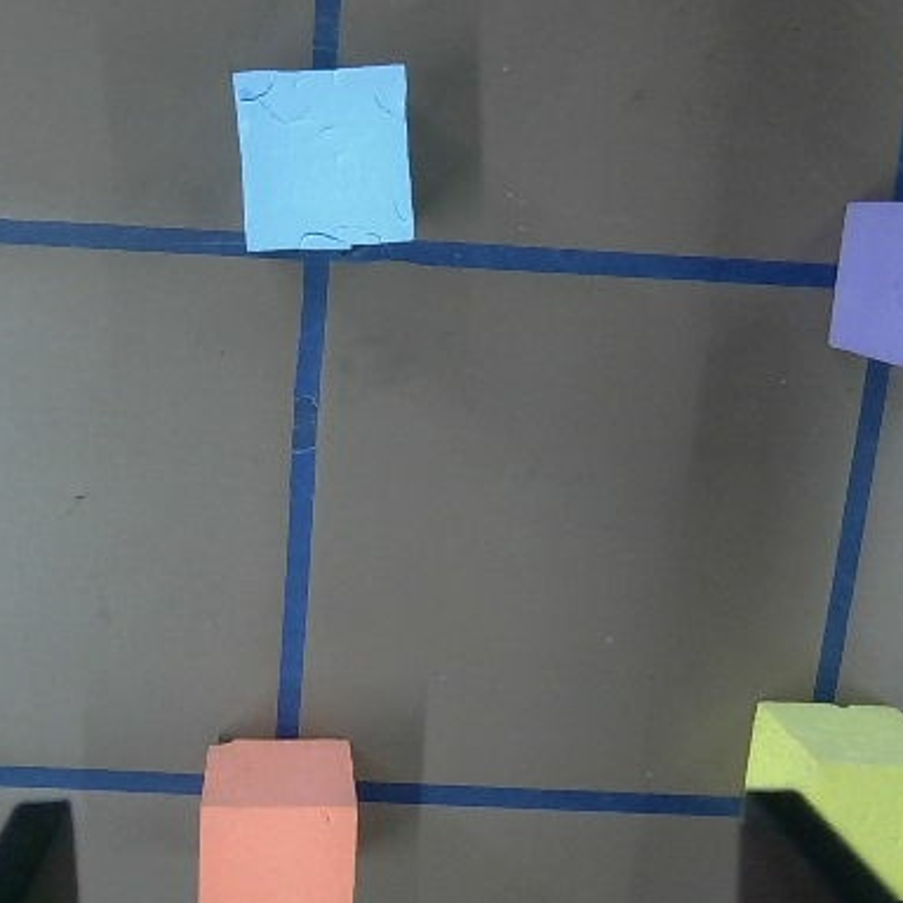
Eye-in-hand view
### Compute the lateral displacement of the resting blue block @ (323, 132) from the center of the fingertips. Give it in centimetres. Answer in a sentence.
To line the gripper up with the resting blue block @ (323, 132), it needs to move 1.2 cm to the left.

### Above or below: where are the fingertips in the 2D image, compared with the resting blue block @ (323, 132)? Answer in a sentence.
In the 2D image, the fingertips are below the resting blue block @ (323, 132).

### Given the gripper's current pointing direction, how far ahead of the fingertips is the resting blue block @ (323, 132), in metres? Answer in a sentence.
The along-axis distance from the fingertips to the resting blue block @ (323, 132) works out to 0.230 m.

